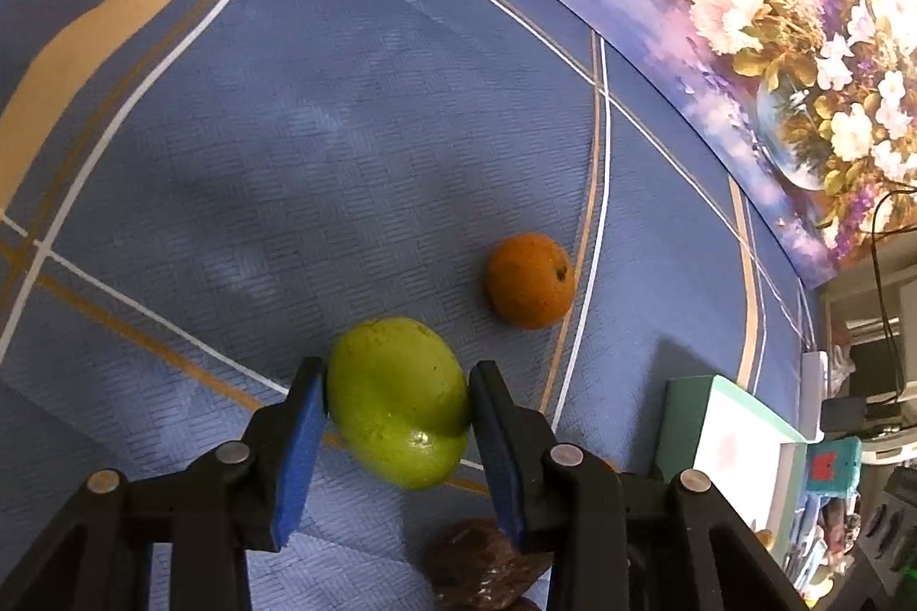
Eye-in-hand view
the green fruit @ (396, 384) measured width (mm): 36
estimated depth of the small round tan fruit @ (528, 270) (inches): 6.0
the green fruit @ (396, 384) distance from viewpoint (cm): 10.3
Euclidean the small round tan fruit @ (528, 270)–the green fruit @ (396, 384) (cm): 7.2
